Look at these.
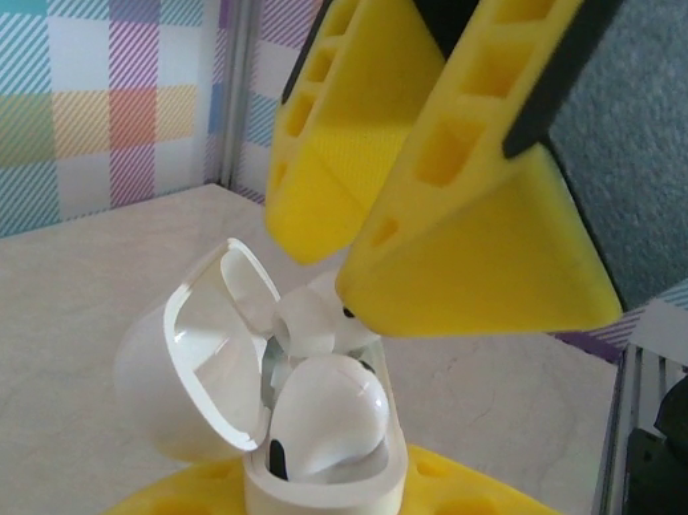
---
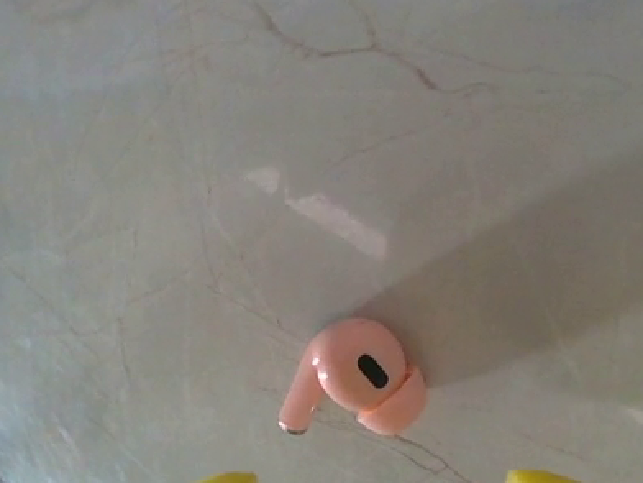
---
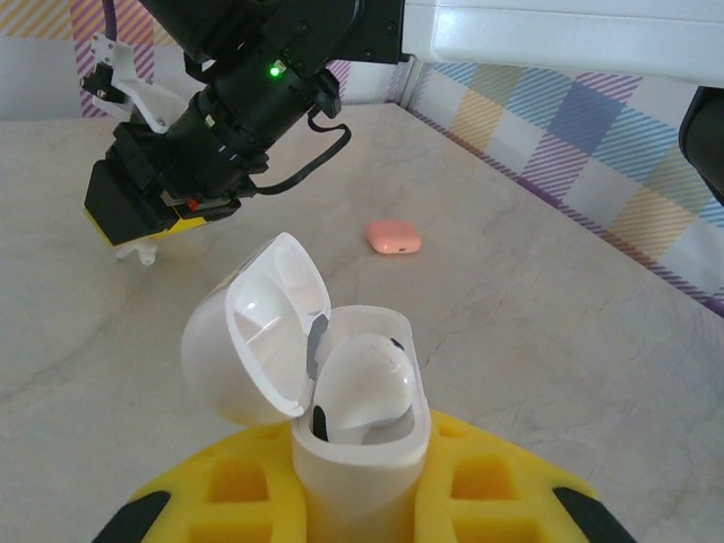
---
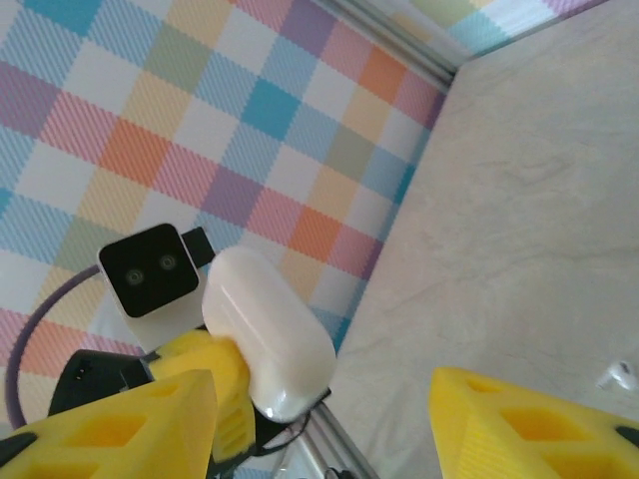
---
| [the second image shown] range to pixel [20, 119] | 13.7 cm |
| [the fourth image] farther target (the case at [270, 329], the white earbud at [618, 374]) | the white earbud |
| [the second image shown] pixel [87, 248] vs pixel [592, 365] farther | pixel [87, 248] |
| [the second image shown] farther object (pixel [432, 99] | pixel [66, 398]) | pixel [66, 398] |
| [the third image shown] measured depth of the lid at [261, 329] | 6.8 cm |
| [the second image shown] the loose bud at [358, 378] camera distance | 10.7 cm |
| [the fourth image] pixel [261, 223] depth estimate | 73.0 cm |
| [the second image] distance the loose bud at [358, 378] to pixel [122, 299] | 6.0 cm |
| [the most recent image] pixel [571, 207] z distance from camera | 43.9 cm |
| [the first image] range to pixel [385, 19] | 10.9 cm |
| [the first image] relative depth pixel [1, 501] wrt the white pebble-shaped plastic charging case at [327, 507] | 28.1 cm |
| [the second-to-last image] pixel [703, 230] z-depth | 64.5 cm |
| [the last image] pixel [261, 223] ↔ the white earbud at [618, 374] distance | 55.7 cm |
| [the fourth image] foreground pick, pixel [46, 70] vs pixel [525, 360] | pixel [525, 360] |
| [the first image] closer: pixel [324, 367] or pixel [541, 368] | pixel [324, 367] |
